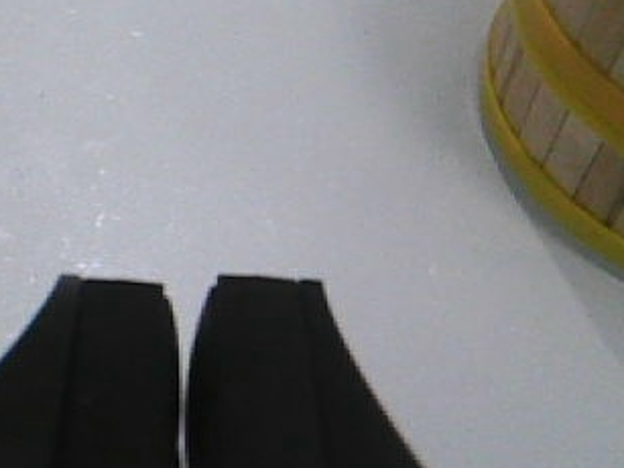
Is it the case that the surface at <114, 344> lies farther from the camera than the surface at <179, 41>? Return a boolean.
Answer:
false
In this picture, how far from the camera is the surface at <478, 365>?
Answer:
Looks like 38.7 cm.
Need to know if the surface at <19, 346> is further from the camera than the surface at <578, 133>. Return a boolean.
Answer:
false
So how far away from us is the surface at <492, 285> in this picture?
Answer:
Looks like 40.9 cm.
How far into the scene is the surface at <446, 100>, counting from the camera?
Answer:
Somewhere near 46.7 cm.
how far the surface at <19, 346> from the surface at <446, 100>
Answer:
About 38.9 cm.
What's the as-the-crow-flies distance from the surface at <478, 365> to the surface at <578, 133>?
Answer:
Straight line: 9.7 cm.
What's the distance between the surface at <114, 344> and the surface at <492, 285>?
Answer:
Close to 32.2 cm.
